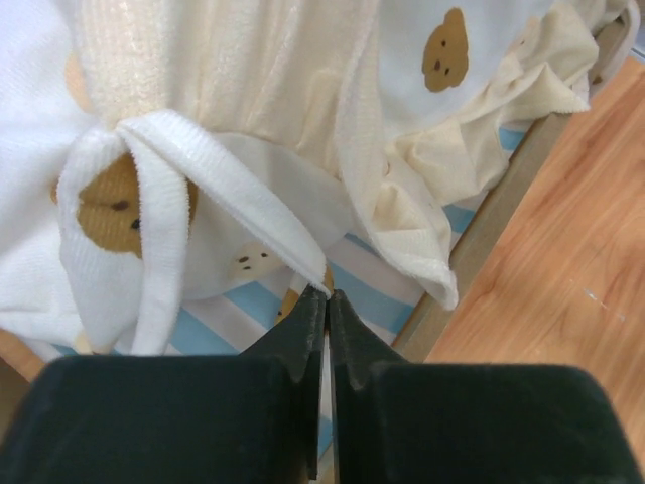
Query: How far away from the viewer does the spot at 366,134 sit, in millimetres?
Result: 135 millimetres.
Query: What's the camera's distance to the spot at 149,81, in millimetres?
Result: 92 millimetres.
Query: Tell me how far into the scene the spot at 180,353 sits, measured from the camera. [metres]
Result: 0.218 metres.
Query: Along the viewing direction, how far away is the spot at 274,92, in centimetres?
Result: 13.0 centimetres.
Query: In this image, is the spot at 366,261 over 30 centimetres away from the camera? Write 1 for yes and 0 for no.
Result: 0
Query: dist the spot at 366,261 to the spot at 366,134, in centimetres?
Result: 13.1 centimetres.
